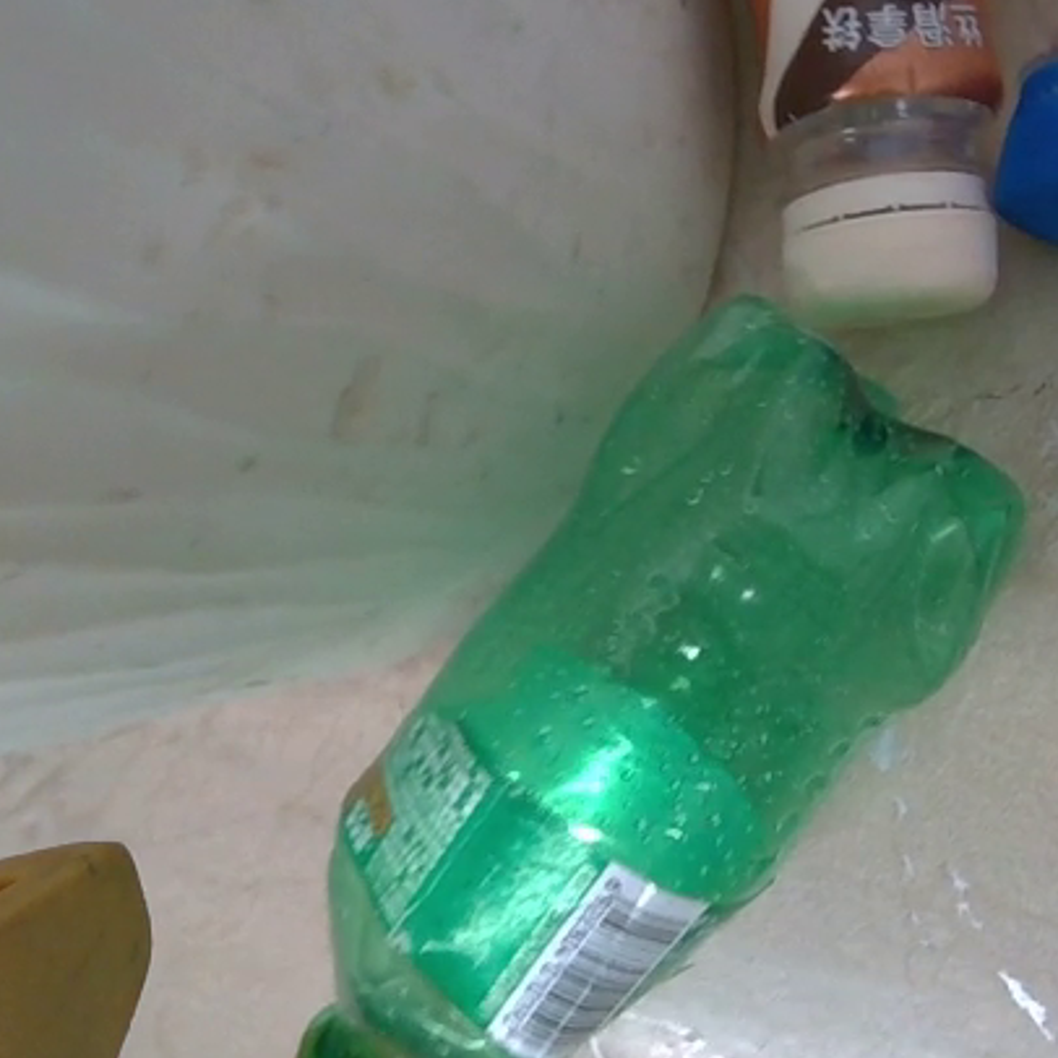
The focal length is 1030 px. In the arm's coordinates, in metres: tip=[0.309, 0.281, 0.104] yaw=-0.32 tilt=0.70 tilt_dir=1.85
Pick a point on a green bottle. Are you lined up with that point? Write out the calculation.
Green bottle: pixel (775, 558)
Spot straight below the gripper: (802, 815)
Offset right in the picture ≈ 0.001 m
Offset up in the picture ≈ 0.033 m
Picture right, in the arm's axes = (cos(yaw), sin(yaw)) = (cos(-0.32), sin(-0.32)) = (0.949, -0.315)
Picture up, in the arm's axes = (-sin(yaw), cos(yaw)) = (0.315, 0.949)
Move = offset right × picture right + offset up × picture up = 0.001 × (0.949, -0.315) + 0.033 × (0.315, 0.949) = (0.011, 0.031) m
Goal = tip + move = (0.309, 0.281) + (0.011, 0.031) = (0.320, 0.312) m
Length of the move = √(0.011² + 0.031²) = 0.033 m
Lined up (within 0.02 m)? 0.033 ≥ 0.02, so no
